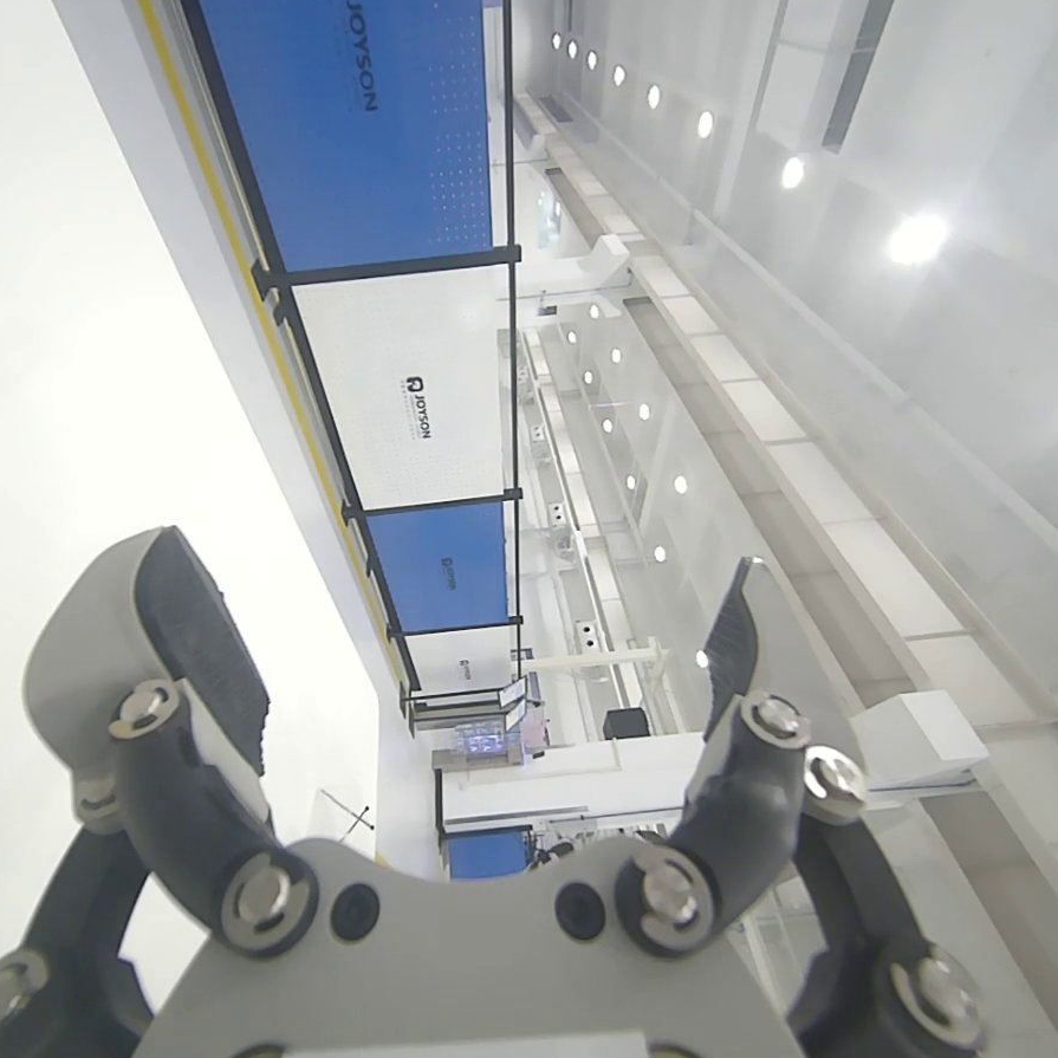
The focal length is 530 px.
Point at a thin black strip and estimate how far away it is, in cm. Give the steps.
Location: (494, 257)
Endpoints: (268, 282), (521, 253)
Size in the image = √((521 − 268)² + (282 − 253)²) = 255 px
Real size ≈ 106.1 cm
Depth = focal length × real size ÷ size in the image = 530 × 106.1 ÷ 255 = 220.5 cm
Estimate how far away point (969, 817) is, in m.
3.684
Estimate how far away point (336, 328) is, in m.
2.317
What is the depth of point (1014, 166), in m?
3.185
